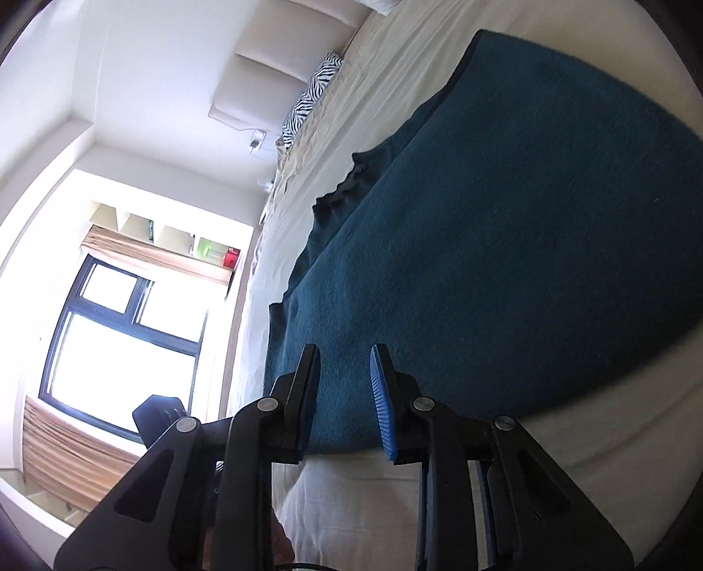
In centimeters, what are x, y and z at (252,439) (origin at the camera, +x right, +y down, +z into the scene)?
(-2.4, 4.3, 6.2)

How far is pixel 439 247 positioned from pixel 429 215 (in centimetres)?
2.7

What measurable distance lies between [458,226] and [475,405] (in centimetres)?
9.7

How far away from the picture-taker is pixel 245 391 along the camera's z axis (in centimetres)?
52.9

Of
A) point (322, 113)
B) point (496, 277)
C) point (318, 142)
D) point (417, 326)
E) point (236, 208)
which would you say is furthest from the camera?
point (236, 208)

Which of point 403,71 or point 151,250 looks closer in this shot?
point 403,71

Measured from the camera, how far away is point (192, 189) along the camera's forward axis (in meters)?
1.984

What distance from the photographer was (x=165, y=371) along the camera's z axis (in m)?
2.109

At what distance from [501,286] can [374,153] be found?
23.8cm

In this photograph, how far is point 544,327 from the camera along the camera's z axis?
0.084 meters

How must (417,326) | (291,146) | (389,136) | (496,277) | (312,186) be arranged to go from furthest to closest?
(291,146), (312,186), (389,136), (417,326), (496,277)

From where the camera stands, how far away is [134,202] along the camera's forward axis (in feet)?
5.907

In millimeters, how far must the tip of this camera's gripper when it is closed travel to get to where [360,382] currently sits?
68

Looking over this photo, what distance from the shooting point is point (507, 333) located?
10.1 centimetres

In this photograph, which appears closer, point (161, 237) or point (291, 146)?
point (291, 146)

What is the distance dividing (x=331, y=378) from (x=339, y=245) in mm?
133

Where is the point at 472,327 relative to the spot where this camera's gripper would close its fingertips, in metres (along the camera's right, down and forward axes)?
(0.061, -0.015, -0.010)

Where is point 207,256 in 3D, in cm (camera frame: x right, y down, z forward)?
(-138.8, -26.6, 253.2)

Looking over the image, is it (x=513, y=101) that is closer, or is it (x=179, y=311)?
(x=513, y=101)

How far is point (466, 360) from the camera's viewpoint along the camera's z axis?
11.7cm

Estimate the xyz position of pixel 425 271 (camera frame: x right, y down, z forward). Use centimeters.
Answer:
(5.0, -0.7, 16.1)

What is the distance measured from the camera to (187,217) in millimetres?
2023

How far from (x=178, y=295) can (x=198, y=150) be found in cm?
150.4

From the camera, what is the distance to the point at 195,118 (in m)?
1.603

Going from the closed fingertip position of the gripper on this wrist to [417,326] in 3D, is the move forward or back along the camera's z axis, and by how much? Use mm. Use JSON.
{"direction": "forward", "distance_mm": 25}

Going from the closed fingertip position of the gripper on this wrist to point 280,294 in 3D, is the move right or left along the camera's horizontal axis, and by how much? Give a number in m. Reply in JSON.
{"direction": "left", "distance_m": 0.118}

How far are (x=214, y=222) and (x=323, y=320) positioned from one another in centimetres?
218.4
